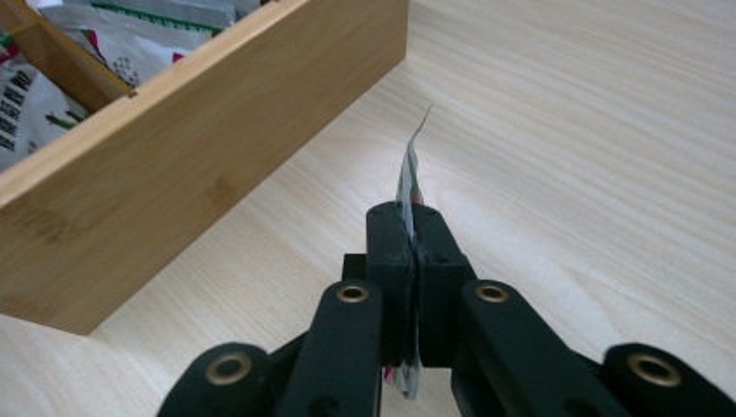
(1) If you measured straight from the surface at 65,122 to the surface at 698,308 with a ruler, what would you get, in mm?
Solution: roughly 286 millimeters
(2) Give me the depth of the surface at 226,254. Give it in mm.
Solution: roughly 179 millimeters
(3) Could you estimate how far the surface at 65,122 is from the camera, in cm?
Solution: roughly 16.5 centimeters
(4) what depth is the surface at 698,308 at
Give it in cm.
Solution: roughly 15.9 centimeters
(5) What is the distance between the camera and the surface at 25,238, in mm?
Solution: roughly 120 millimeters
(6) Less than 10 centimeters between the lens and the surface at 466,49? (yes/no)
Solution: no
